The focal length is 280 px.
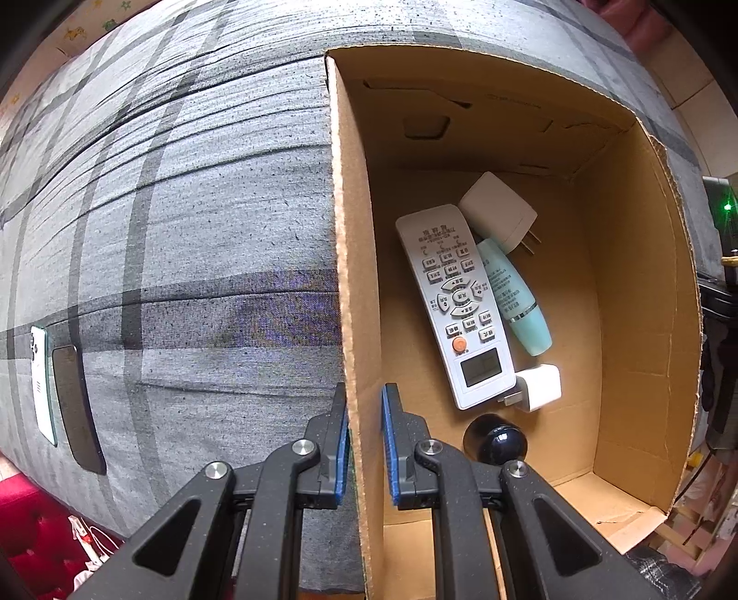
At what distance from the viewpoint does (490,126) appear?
144mm

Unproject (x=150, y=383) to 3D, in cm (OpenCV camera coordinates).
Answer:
(-18.5, 5.6, 18.9)

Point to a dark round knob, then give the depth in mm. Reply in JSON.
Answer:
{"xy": [495, 443], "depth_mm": 152}

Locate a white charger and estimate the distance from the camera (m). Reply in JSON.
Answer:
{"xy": [500, 215], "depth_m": 0.169}

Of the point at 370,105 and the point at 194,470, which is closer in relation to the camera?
the point at 370,105

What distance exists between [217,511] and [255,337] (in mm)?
151

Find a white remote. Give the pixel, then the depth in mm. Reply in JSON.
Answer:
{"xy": [454, 303], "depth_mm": 171}

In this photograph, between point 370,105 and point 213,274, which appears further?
point 213,274

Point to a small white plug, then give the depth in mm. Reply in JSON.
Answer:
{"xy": [537, 388], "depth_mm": 160}

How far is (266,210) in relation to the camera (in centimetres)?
19.7

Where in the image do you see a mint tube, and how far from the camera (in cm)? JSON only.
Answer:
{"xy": [514, 298], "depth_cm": 16.9}

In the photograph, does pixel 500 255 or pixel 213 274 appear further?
pixel 213 274

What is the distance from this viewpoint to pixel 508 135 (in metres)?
0.151

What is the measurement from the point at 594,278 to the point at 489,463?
7.26 inches

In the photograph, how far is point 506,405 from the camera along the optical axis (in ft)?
0.576

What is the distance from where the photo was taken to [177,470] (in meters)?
0.185

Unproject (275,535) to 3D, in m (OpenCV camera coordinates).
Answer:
(-0.019, 0.047, 0.046)

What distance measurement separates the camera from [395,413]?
98 mm

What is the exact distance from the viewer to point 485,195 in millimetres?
170

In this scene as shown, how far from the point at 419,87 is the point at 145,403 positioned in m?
0.311

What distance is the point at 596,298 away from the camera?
190 mm

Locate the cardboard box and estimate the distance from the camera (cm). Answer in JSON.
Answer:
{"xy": [353, 277], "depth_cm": 9.2}

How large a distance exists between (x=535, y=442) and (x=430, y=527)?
0.108m
